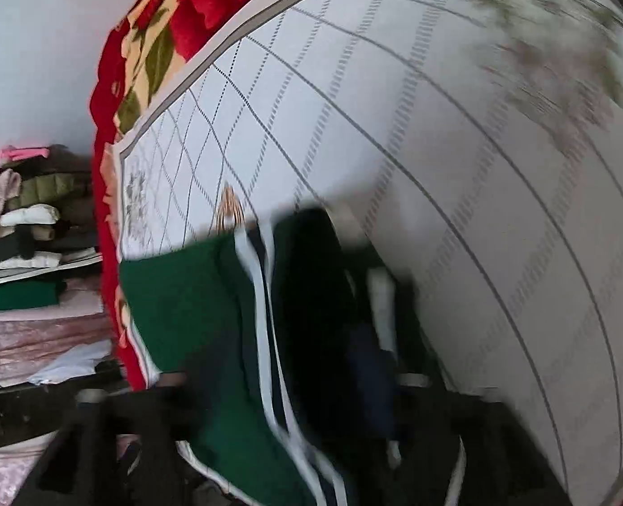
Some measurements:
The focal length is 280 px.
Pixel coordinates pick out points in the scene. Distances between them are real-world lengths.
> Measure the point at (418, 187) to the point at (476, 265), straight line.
4.2 centimeters.
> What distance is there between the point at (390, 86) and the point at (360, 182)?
5.1 centimeters.
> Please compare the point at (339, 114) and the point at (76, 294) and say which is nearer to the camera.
The point at (339, 114).
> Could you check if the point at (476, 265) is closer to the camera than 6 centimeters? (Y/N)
N.
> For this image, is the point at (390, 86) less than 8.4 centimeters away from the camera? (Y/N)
N.
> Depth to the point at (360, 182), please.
13.0 centimeters.
